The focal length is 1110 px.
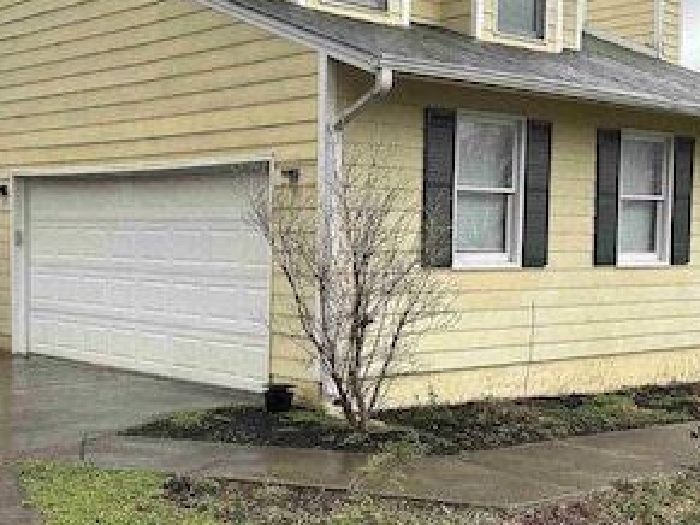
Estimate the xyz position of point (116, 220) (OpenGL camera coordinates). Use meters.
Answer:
(-2.72, 0.49, -12.95)

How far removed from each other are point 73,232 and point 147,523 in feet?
26.1

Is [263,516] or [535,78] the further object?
[535,78]

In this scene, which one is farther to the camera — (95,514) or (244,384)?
(244,384)

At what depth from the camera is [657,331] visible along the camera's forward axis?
1354 centimetres

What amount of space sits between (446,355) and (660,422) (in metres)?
2.13

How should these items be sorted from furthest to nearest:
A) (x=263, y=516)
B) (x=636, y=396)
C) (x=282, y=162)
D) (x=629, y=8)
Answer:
1. (x=629, y=8)
2. (x=636, y=396)
3. (x=282, y=162)
4. (x=263, y=516)

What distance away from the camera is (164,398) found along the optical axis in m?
11.0

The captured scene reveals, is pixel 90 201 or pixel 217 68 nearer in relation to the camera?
pixel 217 68

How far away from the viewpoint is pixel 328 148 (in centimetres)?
994

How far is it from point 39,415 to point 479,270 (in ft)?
14.8

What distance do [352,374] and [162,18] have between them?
4.57 metres

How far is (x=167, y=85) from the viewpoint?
11.7 metres

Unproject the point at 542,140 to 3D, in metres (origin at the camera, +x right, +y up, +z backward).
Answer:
(2.03, 1.28, -11.84)

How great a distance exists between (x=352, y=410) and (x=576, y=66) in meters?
5.40

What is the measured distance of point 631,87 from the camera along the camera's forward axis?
1236 cm

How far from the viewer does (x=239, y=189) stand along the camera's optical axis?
11163 millimetres

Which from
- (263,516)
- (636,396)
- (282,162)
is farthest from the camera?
(636,396)

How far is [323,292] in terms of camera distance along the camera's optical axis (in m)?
9.48

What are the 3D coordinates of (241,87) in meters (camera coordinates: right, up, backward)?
(-1.05, 1.68, -10.79)

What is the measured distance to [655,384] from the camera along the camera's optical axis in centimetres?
1339

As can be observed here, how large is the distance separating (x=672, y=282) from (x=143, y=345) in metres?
6.42

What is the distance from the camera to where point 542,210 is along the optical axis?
11848 millimetres
